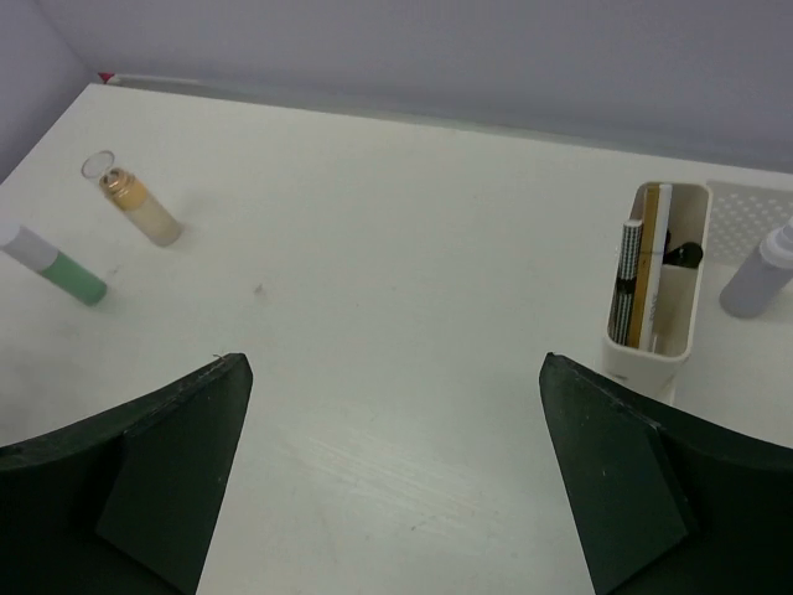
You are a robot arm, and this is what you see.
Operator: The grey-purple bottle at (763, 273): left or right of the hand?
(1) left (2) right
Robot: 2
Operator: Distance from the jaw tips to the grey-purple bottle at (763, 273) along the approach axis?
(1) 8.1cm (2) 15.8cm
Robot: 2
